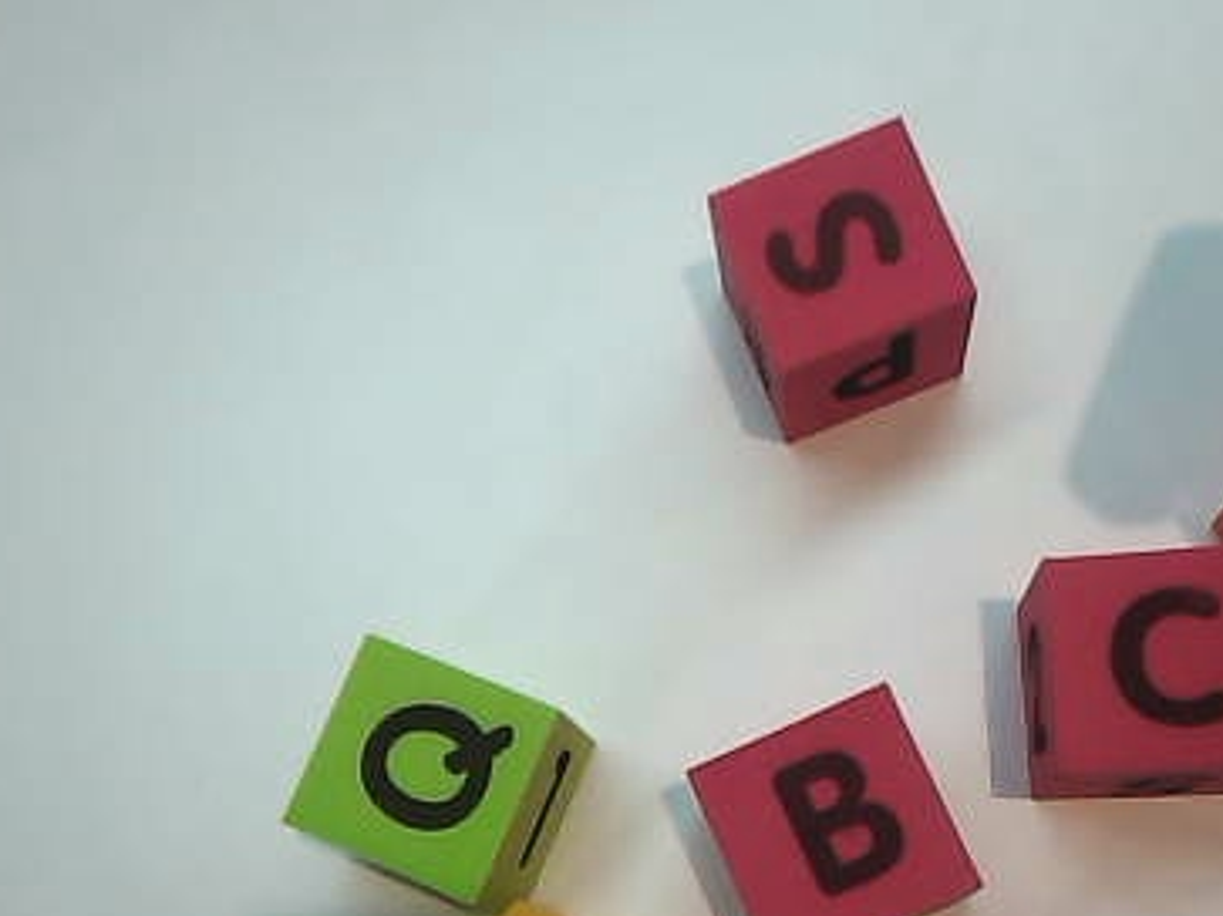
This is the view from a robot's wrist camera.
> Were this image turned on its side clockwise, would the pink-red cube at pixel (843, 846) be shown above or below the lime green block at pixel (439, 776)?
below
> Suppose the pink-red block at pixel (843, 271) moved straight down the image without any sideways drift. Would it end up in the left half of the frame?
no
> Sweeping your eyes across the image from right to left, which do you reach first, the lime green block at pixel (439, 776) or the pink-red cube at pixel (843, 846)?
the pink-red cube
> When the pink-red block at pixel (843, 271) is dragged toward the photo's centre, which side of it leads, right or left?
left
